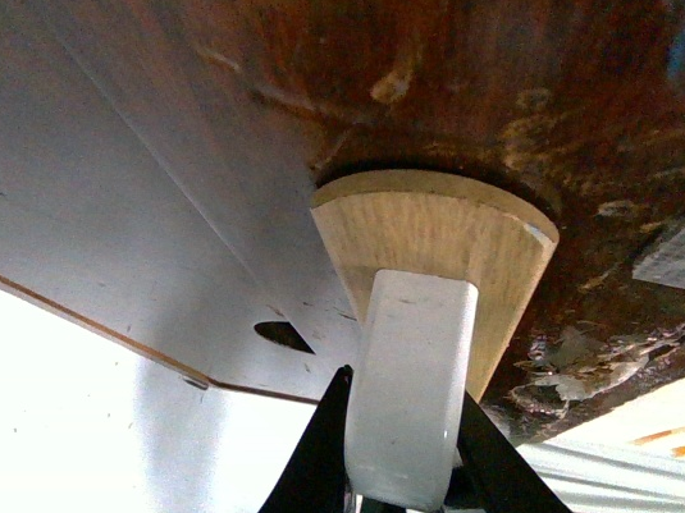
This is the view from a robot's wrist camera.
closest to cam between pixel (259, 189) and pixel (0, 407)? pixel (259, 189)
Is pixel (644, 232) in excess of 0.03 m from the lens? yes
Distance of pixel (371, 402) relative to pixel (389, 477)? about 0.010 m
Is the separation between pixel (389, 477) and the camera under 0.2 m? yes
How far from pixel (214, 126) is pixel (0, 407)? about 0.178 m
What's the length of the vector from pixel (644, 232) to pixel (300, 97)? about 0.043 m
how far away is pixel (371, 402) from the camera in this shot about 0.070 m
